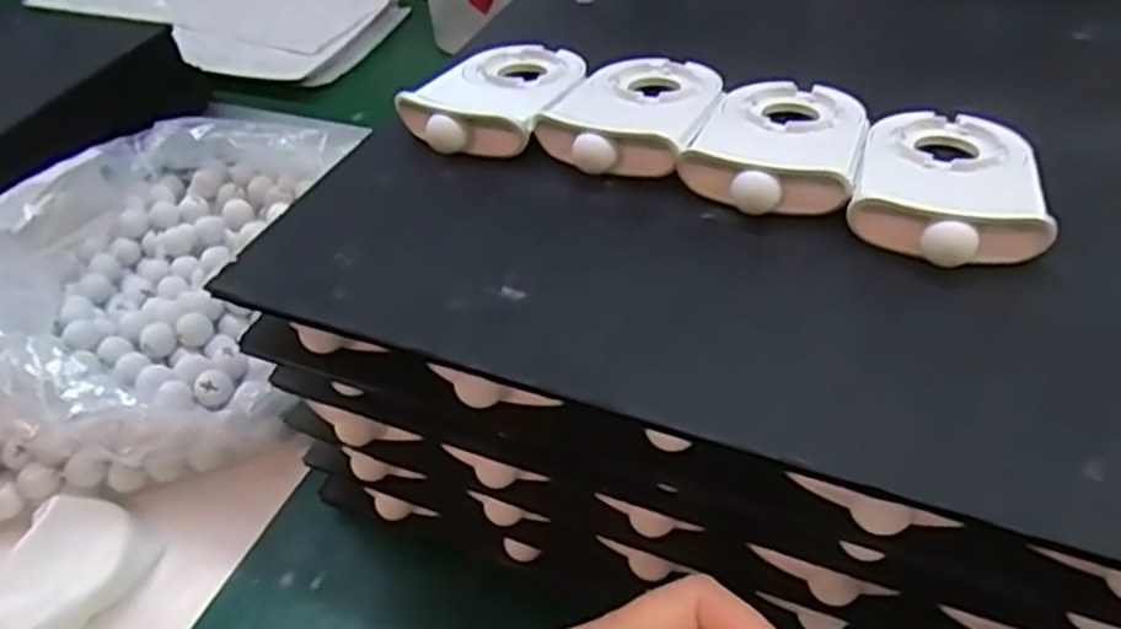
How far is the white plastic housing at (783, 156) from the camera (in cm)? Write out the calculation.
Edges: (680, 153), (861, 153)
True size ≈ 6.6 cm
Size in the image = 861 - 680 = 181 px
Focal length ≈ 850 px
Depth = focal length × true size / size in the image = 850 × 6.6 / 181 = 31.0 cm
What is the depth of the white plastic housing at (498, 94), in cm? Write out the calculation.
Edges: (422, 141), (584, 60)
True size ≈ 7.5 cm
Size in the image = √((584 - 422)² + (141 - 60)²) = 181 px
Depth = focal length × true size / size in the image = 850 × 7.5 / 181 = 35.2 cm
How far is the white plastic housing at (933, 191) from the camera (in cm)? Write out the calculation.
Edges: (845, 219), (1054, 219)
True size ≈ 7.0 cm
Size in the image = 1054 - 845 = 209 px
Depth = focal length × true size / size in the image = 850 × 7.0 / 209 = 28.5 cm
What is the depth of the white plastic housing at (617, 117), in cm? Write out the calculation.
Edges: (541, 112), (703, 123)
True size ≈ 6.4 cm
Size in the image = √((703 - 541)² + (123 - 112)²) = 162 px
Depth = focal length × true size / size in the image = 850 × 6.4 / 162 = 33.6 cm
